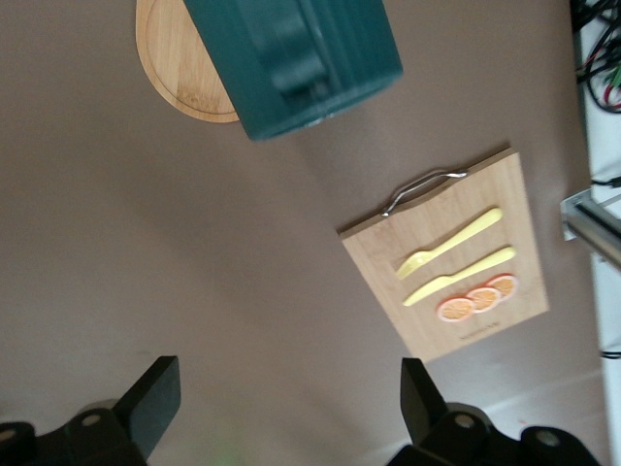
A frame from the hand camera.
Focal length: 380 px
### left/right + up/down from the gripper axis to the cup at x=301, y=58
(Unit: cm)
Right by 0.6 cm, then up by 12.8 cm

